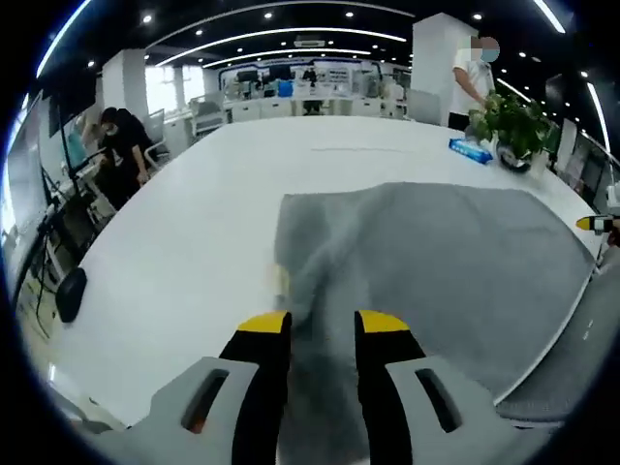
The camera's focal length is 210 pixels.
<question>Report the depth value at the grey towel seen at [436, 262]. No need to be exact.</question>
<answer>22 cm</answer>
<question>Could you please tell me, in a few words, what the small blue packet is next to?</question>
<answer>A potted plant</answer>
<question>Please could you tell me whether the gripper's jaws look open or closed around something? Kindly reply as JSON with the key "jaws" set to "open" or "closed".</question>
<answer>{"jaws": "open"}</answer>
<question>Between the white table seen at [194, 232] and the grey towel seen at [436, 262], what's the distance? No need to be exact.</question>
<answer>33 cm</answer>
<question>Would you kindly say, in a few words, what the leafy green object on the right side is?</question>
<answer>A potted plant</answer>
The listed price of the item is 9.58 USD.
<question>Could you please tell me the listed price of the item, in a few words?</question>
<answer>9.58 USD</answer>
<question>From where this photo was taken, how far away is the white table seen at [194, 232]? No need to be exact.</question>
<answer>26 cm</answer>
